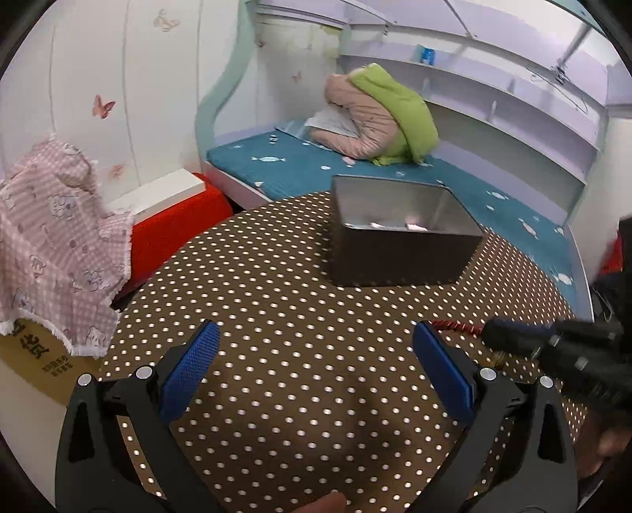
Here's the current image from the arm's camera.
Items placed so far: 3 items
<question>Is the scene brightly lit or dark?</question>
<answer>Brightly lit</answer>
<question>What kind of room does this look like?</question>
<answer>A bedroom</answer>
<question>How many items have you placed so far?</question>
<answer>3 items</answer>
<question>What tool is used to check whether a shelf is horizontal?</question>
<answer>A spirit level</answer>
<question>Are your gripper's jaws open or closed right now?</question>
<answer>Open</answer>
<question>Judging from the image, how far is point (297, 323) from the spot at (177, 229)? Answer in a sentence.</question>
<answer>The direct distance between point (297, 323) and the spot at (177, 229) works out to 101.0 centimetres.</answer>
